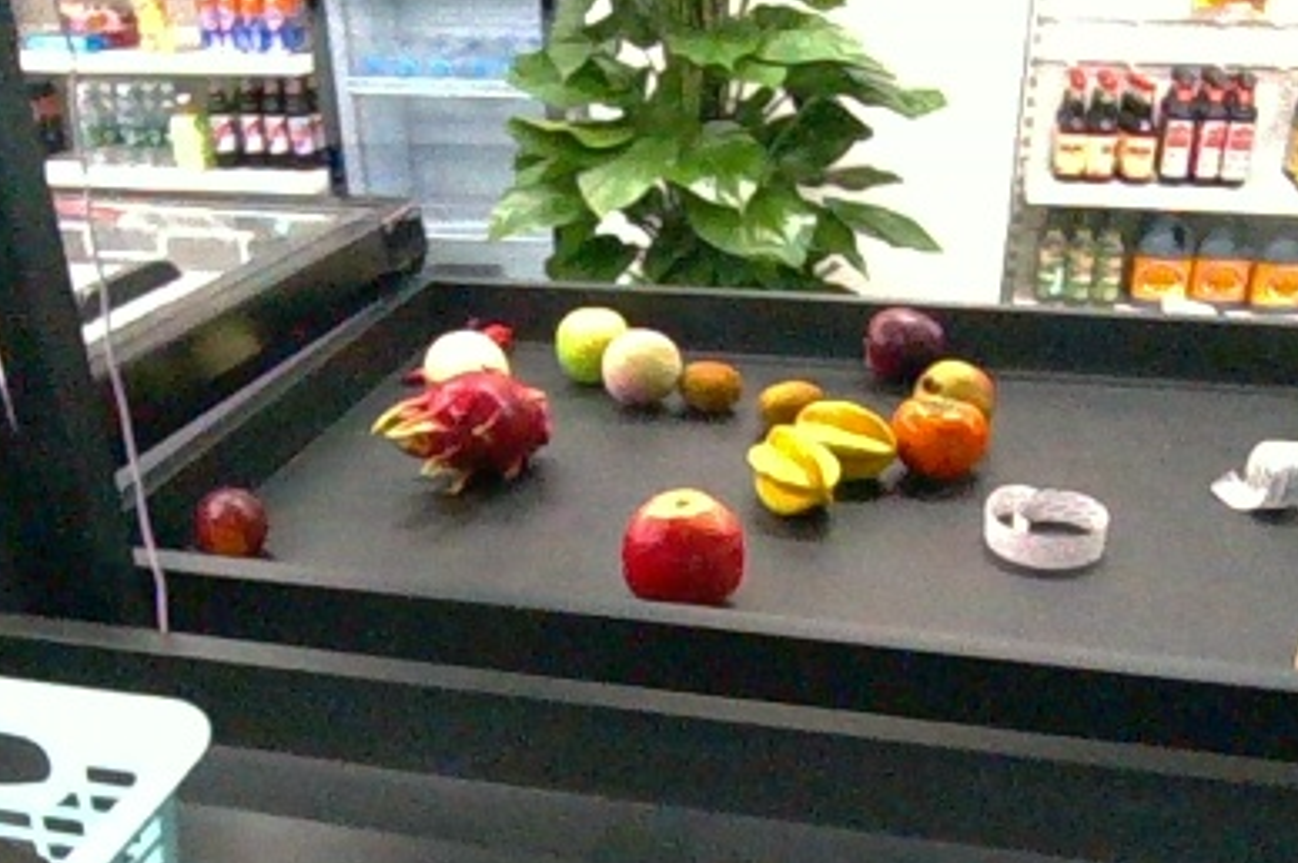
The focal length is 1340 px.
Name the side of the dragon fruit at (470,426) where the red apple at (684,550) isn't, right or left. Left
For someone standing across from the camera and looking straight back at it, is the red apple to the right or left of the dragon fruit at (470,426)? Left
